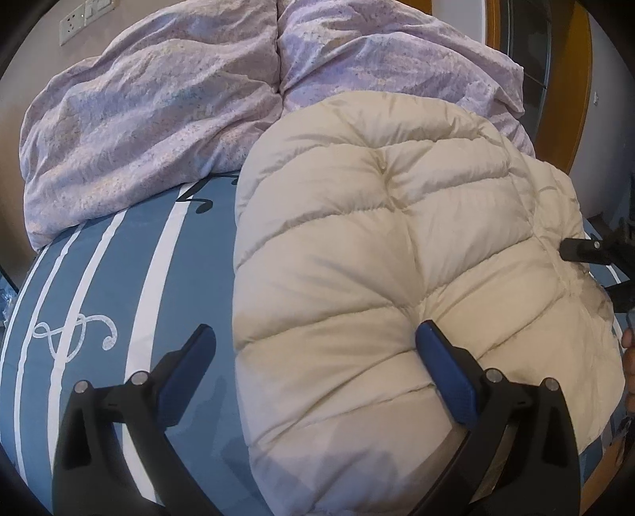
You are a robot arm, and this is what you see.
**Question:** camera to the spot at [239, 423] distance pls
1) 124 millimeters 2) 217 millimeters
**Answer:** 1)

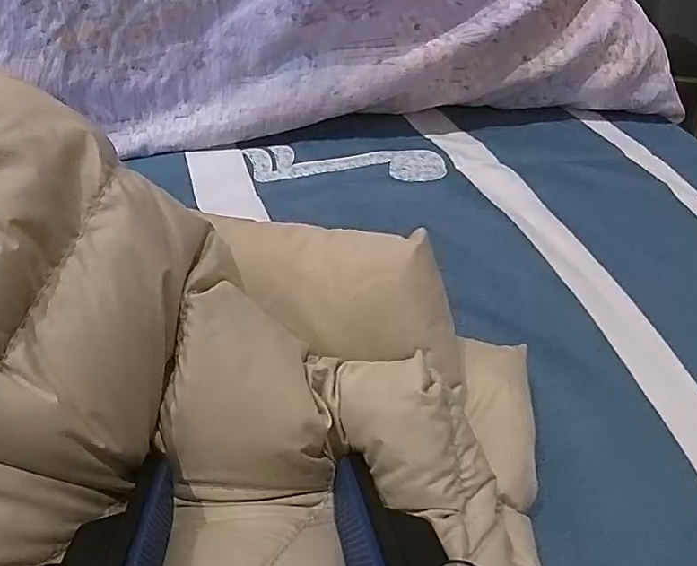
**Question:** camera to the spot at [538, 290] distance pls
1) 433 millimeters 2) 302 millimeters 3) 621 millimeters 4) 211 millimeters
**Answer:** 4)

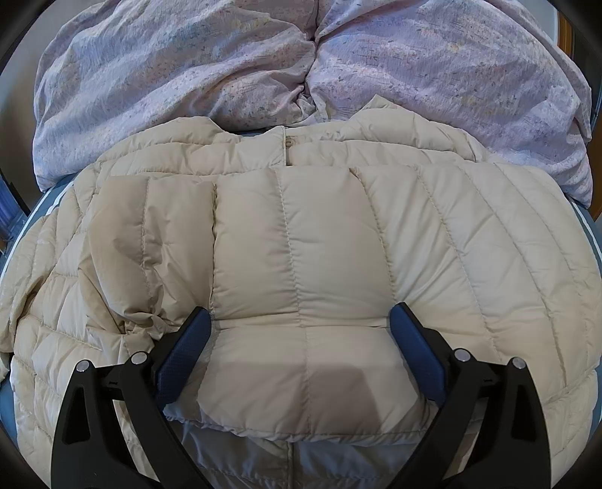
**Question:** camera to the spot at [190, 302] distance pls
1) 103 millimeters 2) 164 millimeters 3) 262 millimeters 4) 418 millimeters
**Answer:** 1)

